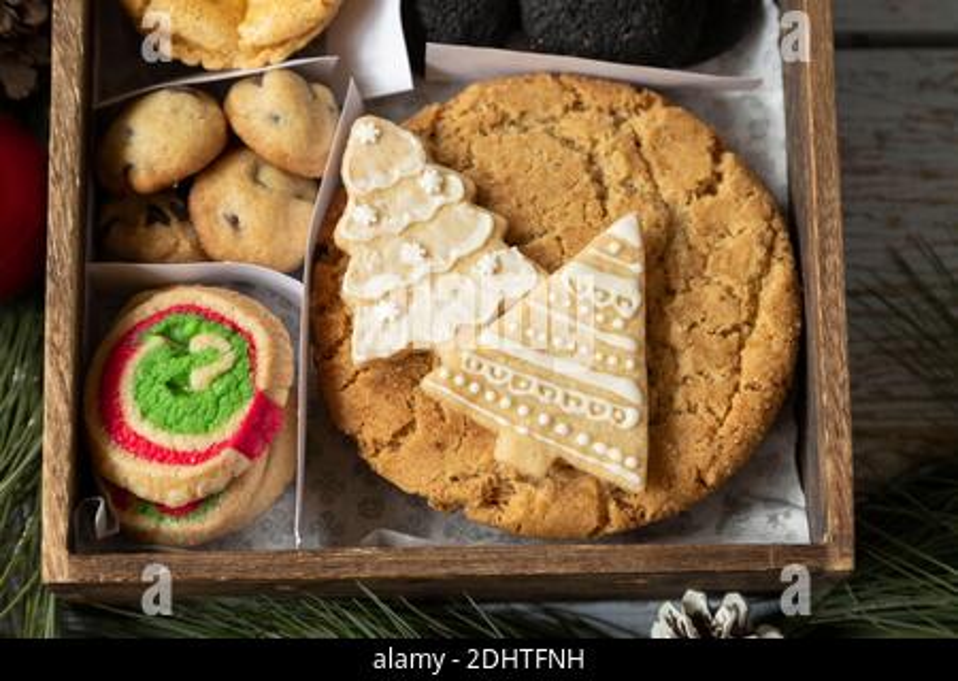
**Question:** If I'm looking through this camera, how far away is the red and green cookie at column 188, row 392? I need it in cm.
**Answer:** 70.9 centimeters.

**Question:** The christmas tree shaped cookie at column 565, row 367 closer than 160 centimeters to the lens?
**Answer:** Yes.

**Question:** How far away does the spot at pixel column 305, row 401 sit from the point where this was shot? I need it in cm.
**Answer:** 72.3 centimeters.

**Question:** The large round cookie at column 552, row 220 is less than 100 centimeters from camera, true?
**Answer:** Yes.

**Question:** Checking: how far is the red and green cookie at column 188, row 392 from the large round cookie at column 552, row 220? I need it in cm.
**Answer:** 13.0 centimeters.

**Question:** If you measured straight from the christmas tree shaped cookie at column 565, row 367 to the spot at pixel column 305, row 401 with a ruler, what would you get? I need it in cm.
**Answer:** 8.5 centimeters.

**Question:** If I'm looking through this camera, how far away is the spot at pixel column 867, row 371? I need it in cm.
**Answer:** 80.4 centimeters.

